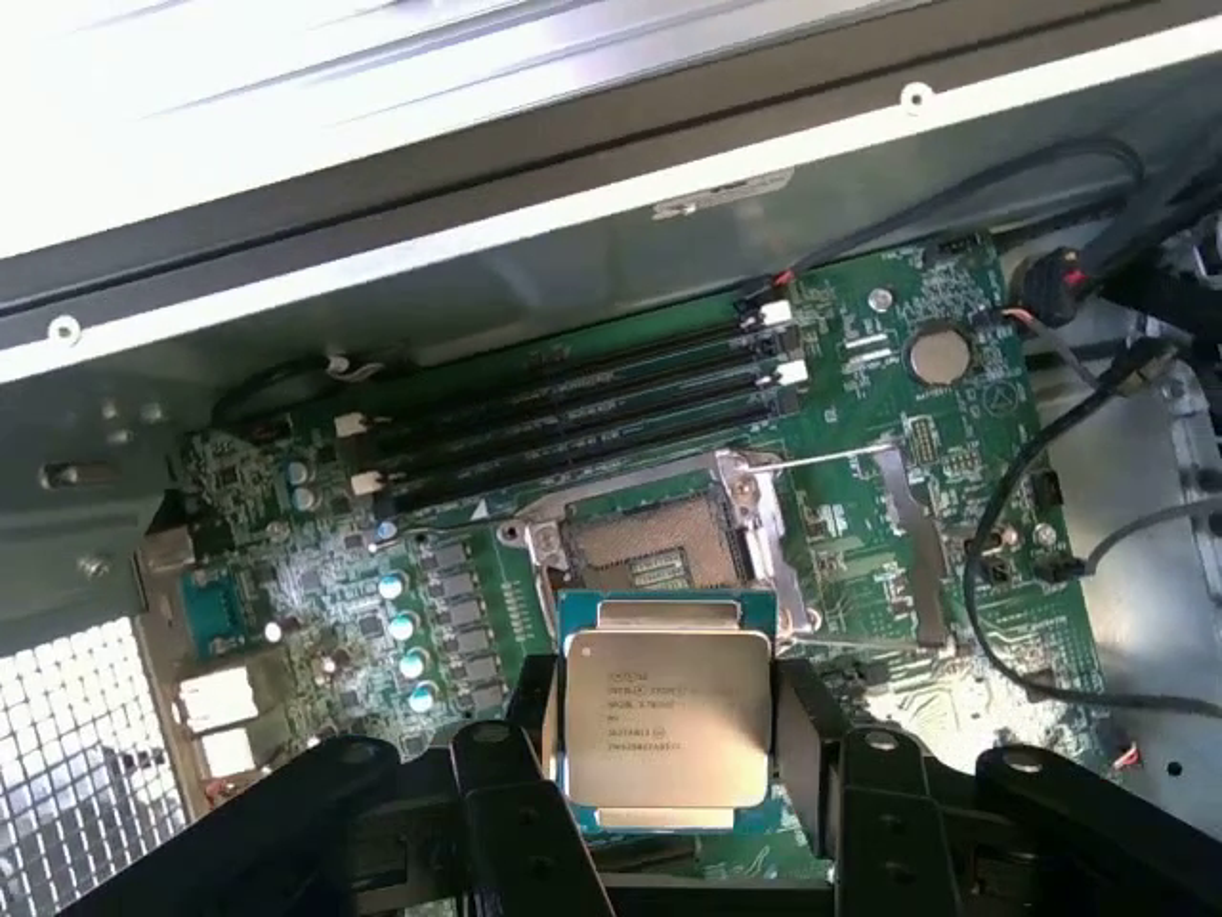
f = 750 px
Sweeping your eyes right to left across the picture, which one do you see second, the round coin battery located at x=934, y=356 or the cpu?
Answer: the cpu
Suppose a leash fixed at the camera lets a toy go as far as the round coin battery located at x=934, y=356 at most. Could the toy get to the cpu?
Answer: yes
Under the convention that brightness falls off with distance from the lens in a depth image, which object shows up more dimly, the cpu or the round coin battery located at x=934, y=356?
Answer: the round coin battery
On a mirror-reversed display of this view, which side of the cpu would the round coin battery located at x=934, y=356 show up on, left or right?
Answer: left
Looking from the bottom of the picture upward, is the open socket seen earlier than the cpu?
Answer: no
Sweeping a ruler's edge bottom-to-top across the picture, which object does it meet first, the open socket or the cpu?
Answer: the cpu
